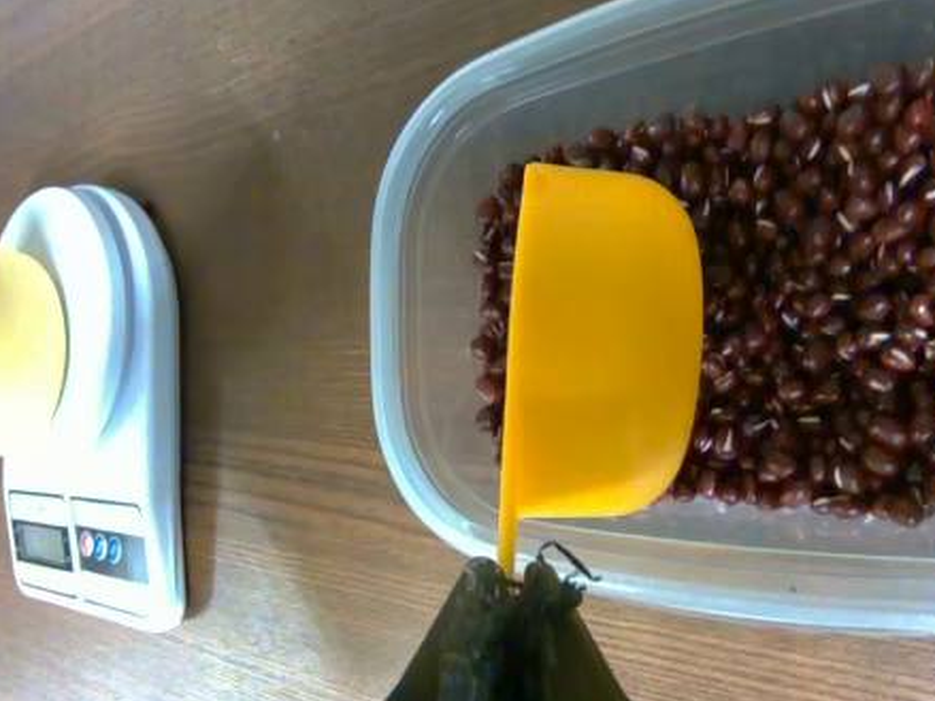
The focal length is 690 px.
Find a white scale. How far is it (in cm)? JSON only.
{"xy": [90, 482], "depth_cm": 34.2}
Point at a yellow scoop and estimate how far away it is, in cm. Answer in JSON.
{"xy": [605, 299], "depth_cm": 10.3}
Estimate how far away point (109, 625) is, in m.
0.369
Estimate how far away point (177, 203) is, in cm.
35.2
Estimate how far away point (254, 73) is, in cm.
32.4
